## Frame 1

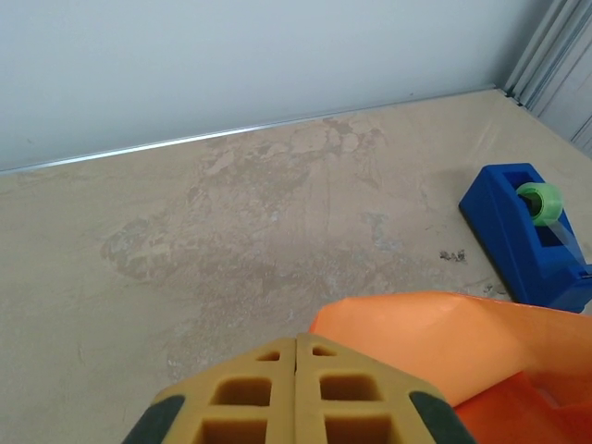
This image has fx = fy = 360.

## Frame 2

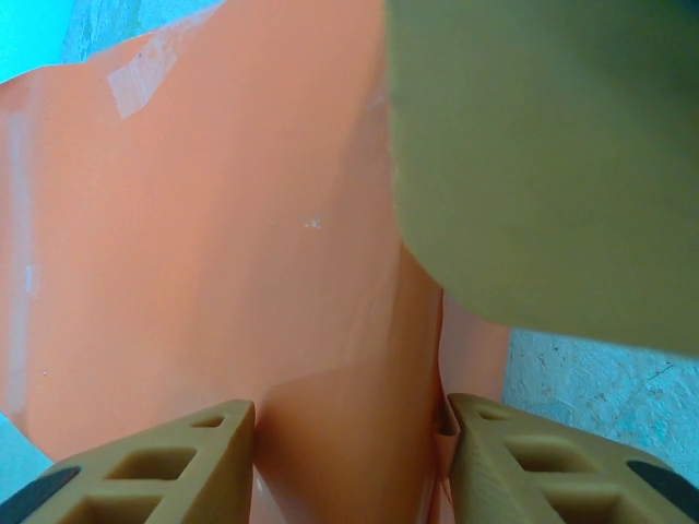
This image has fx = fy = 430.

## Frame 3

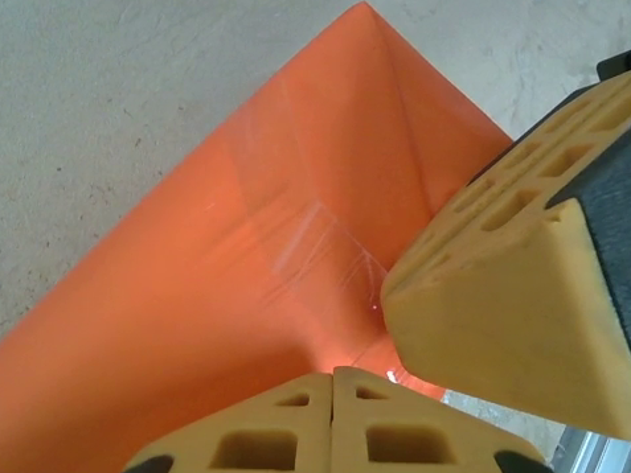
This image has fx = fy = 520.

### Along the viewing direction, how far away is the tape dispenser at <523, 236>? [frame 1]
about 34.2cm

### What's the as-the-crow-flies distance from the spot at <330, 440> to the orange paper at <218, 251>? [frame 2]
about 5.2cm

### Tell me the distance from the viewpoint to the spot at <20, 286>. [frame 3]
about 21.0cm

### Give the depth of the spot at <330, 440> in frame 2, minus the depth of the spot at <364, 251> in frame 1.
-29.8cm

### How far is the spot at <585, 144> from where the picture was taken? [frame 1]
about 59.6cm

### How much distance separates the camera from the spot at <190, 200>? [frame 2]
about 11.3cm

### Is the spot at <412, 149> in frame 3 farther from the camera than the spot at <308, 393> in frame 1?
yes

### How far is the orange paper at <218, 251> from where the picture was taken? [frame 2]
about 10.4cm

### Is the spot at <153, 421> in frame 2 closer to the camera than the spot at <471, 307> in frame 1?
yes

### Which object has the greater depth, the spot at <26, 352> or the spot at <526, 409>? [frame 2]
the spot at <26, 352>

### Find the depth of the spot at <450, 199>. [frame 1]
about 44.2cm

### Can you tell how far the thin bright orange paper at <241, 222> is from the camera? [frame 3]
about 9.1cm

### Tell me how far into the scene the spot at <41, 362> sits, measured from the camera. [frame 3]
about 7.7cm

